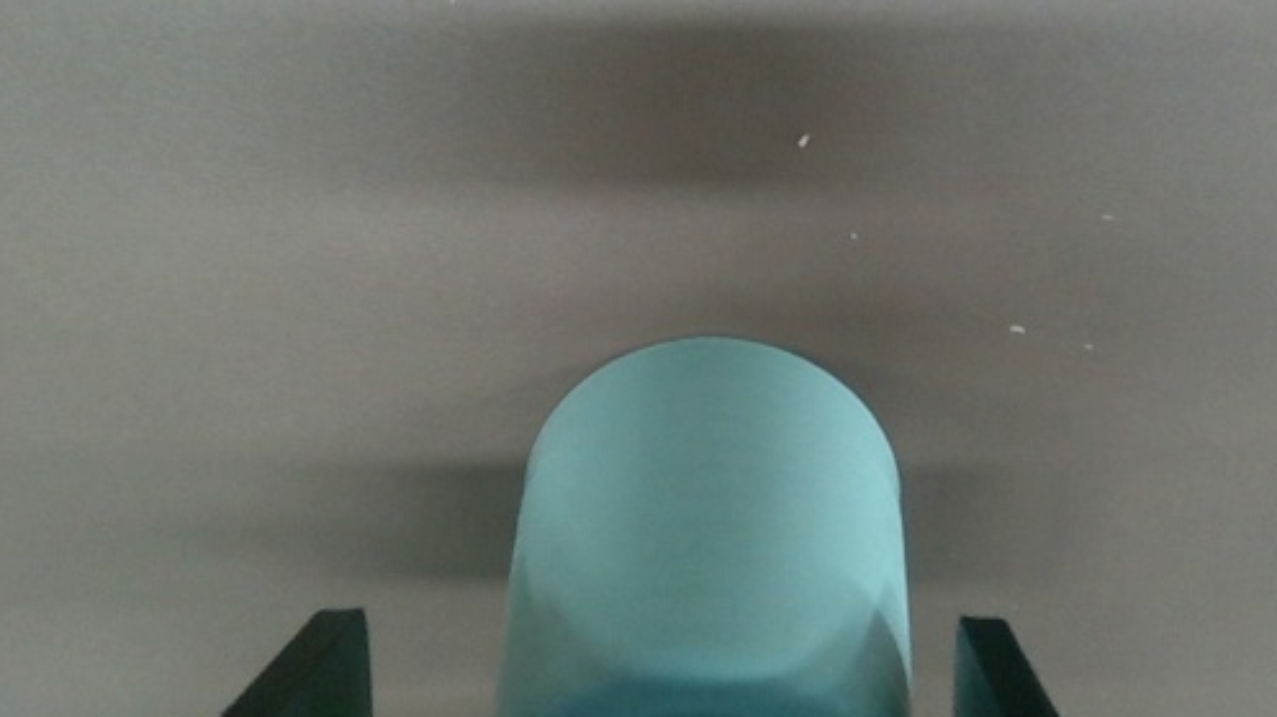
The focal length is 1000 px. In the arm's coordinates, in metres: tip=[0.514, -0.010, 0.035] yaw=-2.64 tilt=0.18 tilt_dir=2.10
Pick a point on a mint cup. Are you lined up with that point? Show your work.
Mint cup: pixel (707, 674)
Where the gripper would land: (673, 640)
Gap right in the image: about 0.007 m
Gap up in the image: about 0.026 m (measured in the arm's xy plane; from this camera angle, the point appears below the landing spot)
Image right, in the arm's axes = (cos(yaw), sin(yaw)) = (cos(-2.64), sin(-2.64)) = (-0.877, -0.481)
Image up, in the arm's axes = (-sin(yaw), cos(yaw)) = (0.481, -0.877)
Move = gap right * image right + gap up * image up = 0.007 * (-0.877, -0.481) + 0.026 * (0.481, -0.877) = (0.006, -0.026) m
Goal = tip + move = (0.514, -0.010) + (0.006, -0.026) = (0.520, -0.036) m
Length of the move = sqrt(0.006^2 + (-0.026)^2) = 0.027 m
Lined up (within 0.02 m)? 0.027 >= 0.02, so no
